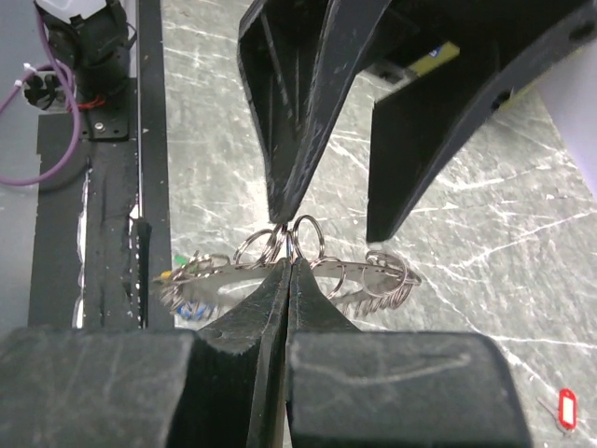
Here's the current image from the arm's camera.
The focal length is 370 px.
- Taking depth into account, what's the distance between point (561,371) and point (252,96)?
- 0.567 m
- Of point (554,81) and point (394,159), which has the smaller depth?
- point (394,159)
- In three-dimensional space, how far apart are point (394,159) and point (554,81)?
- 0.723 m
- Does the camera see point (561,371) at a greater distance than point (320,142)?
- yes
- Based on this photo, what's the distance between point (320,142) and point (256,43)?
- 0.057 m
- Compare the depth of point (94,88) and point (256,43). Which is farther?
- point (94,88)
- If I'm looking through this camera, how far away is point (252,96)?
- 0.154 m
